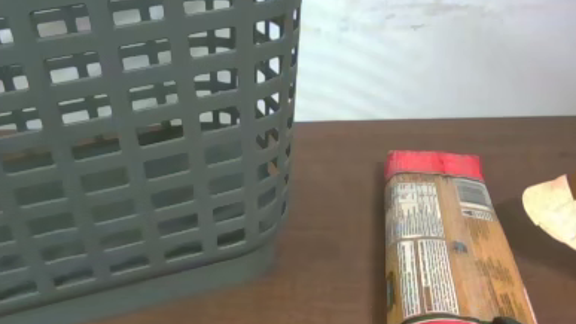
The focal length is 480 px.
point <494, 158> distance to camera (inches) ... 20
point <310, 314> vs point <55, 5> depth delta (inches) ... 5
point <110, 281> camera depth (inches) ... 12
